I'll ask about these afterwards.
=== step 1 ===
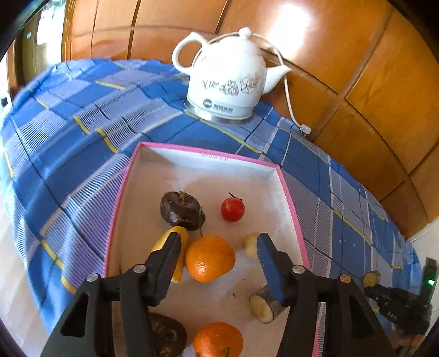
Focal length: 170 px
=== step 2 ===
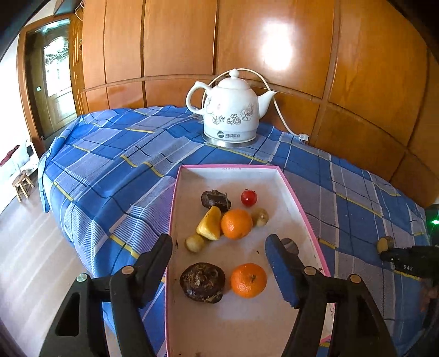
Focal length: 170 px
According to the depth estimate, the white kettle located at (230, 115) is 36.1 centimeters from the camera.
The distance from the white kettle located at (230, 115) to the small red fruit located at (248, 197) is 21.2 centimeters.
